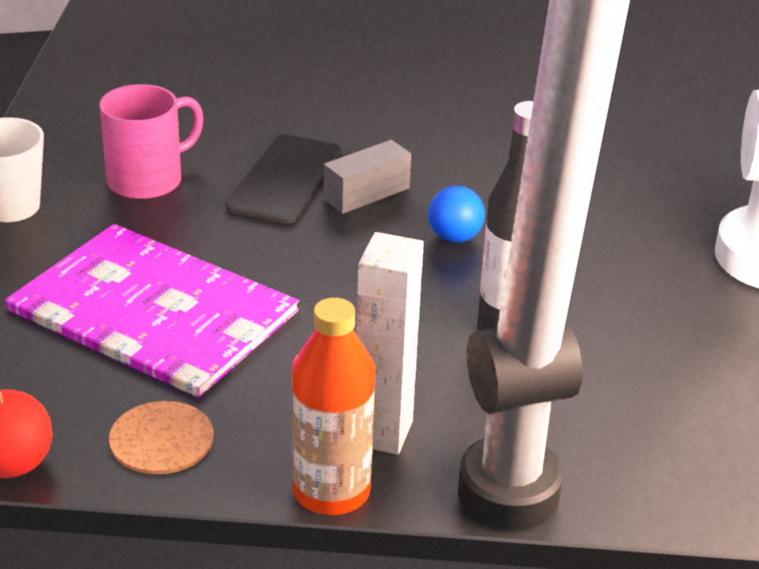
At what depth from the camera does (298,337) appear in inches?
52.95

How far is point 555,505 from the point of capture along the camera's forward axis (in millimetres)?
1160

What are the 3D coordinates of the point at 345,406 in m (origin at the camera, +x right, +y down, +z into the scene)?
(-0.026, 0.092, 1.097)

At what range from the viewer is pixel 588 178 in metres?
0.966

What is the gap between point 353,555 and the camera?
2.396 m

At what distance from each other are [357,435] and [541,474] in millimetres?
153

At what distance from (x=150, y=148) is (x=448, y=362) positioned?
0.401 meters

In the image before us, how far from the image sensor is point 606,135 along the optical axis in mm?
1662

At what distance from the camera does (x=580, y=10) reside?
0.876m

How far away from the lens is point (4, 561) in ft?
7.744

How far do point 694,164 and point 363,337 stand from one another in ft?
1.996

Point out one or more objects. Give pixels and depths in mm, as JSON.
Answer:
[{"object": "book", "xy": [154, 308], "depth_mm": 1355}, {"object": "ball", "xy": [456, 214], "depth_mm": 1439}]

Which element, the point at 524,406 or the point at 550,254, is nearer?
the point at 550,254

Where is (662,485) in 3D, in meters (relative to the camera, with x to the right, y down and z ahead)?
(0.232, 0.165, 1.201)

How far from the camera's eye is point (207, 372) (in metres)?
1.282

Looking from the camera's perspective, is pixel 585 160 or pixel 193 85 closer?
pixel 585 160

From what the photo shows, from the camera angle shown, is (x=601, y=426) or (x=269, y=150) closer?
(x=601, y=426)

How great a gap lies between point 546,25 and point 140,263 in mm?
623
